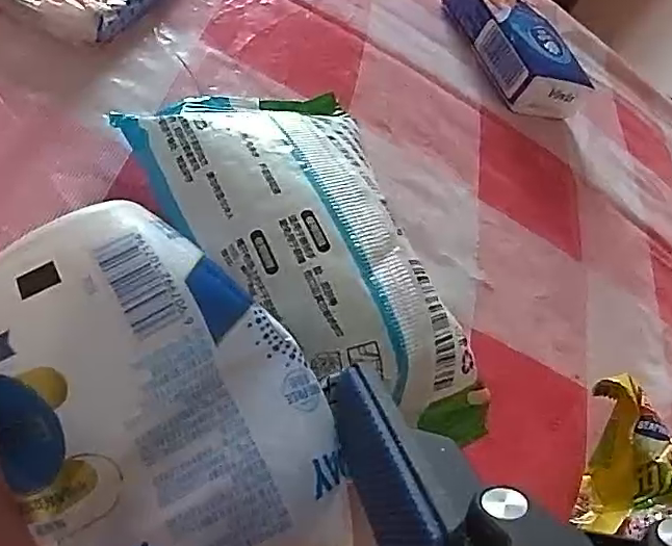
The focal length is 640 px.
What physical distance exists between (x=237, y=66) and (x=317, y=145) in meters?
0.063

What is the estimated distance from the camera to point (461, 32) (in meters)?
0.294

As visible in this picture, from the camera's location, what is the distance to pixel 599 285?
248 mm

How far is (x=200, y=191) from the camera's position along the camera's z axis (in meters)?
0.139

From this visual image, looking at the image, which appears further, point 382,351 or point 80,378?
point 382,351

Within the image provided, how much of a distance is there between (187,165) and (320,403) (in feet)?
0.210

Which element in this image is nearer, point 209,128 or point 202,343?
point 202,343

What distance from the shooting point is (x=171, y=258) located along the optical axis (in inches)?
4.14

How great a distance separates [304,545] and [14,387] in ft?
0.188

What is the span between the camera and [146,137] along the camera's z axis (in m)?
0.145

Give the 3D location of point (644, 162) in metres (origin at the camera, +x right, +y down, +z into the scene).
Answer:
(0.184, -0.058, 0.339)

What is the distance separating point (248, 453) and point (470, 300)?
11.7 cm

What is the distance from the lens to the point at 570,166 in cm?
28.3

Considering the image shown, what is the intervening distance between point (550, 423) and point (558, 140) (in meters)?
0.148

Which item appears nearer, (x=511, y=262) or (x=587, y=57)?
(x=511, y=262)

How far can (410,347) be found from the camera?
0.440 feet

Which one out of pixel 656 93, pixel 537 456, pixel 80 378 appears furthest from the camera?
pixel 656 93

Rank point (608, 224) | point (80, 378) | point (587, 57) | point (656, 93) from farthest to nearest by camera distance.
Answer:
point (656, 93)
point (587, 57)
point (608, 224)
point (80, 378)

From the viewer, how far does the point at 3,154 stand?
140 mm

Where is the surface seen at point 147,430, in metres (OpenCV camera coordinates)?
(-0.029, 0.025, 0.096)

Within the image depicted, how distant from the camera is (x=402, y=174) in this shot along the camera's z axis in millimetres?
214

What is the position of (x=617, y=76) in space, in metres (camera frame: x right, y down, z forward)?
(0.197, -0.123, 0.388)

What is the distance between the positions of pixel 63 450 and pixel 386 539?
53 mm
